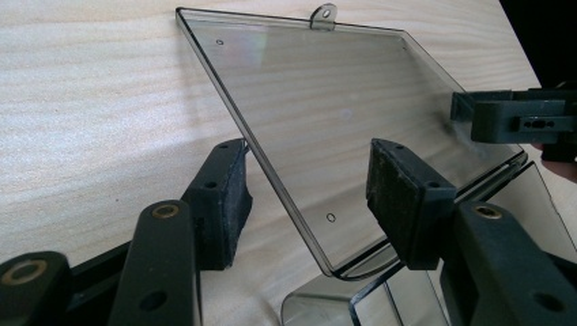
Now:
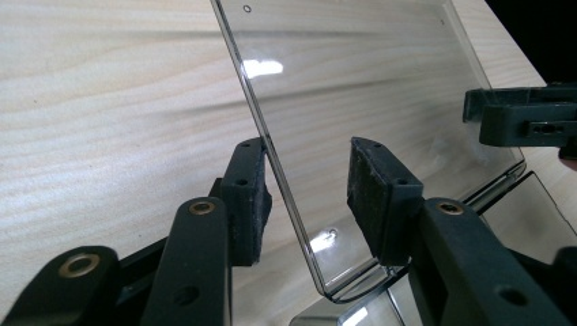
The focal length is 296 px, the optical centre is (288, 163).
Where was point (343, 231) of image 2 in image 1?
[342, 214]
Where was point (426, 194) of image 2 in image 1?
hidden
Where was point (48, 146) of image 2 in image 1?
out of view
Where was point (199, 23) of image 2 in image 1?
out of view
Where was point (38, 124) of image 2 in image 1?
out of view
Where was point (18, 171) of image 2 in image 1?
out of view
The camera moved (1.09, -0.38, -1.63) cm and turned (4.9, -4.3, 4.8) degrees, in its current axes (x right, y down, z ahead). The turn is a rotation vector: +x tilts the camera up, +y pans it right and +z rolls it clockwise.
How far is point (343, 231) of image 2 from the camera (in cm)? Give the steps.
In image 1: (342, 214)
Lens distortion: small
With the camera's turn undone = (342, 214) rotated by (-4.9, 4.3, -4.8) degrees = (372, 236)
Parallax in x = 372 - 343 = 29 px
Pixels from centre = 372 - 288 = 84 px
Depth = (focal length * move right - pixels from centre * move ahead) / parallax = (296 * 1.09 - 84 * (-1.63)) / 29 = (322.64 - (-136.92)) / 29 = 459.56 / 29 = 15.8 cm
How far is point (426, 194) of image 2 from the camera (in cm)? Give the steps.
In image 1: hidden, so can't triangulate
Depth ~ 20.4 cm
